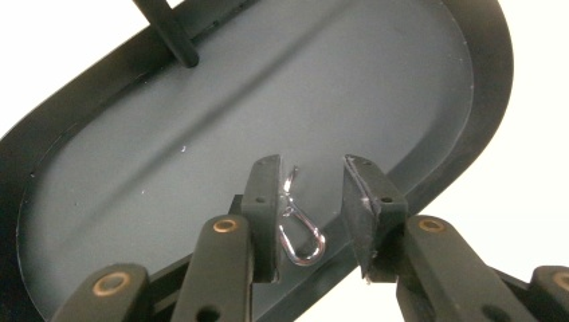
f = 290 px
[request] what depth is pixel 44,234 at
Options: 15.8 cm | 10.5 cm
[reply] 15.8 cm
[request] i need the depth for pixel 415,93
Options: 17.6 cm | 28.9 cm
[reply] 17.6 cm
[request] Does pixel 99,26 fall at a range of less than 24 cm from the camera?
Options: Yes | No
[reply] Yes
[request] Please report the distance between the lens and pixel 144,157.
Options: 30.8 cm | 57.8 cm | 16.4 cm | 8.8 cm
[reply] 16.4 cm
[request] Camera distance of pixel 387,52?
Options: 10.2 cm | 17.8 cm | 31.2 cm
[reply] 17.8 cm
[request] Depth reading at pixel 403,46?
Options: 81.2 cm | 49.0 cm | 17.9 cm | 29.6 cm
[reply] 17.9 cm
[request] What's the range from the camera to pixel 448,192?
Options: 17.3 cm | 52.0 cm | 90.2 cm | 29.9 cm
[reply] 17.3 cm
